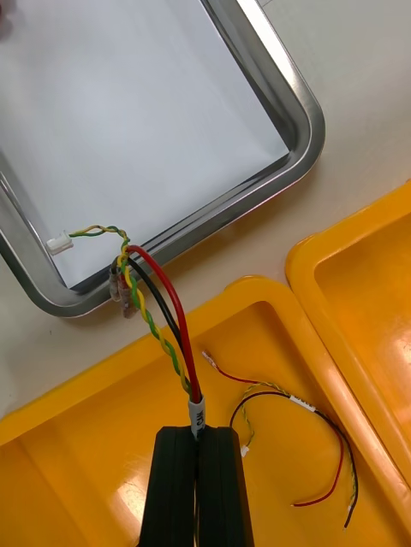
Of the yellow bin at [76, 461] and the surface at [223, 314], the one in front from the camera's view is the surface at [223, 314].
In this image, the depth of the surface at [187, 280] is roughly 11.1 inches.
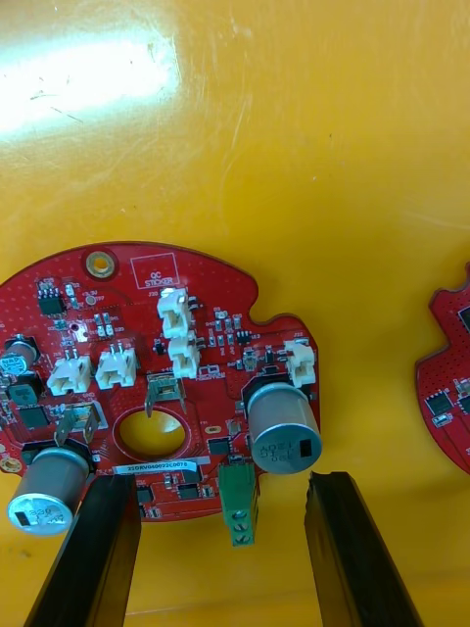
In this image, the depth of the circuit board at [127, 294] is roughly 3.4 inches.
